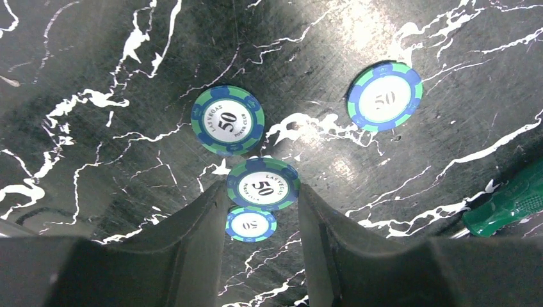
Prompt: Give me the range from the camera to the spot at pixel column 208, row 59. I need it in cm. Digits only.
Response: 13.7

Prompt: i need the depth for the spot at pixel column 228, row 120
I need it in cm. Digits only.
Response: 15.0

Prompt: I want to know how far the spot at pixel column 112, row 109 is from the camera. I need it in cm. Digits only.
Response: 15.3

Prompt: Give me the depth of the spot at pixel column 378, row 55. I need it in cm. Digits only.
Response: 13.8

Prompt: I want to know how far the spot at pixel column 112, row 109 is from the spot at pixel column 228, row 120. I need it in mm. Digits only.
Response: 66

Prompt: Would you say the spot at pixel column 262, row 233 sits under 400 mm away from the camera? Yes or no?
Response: yes

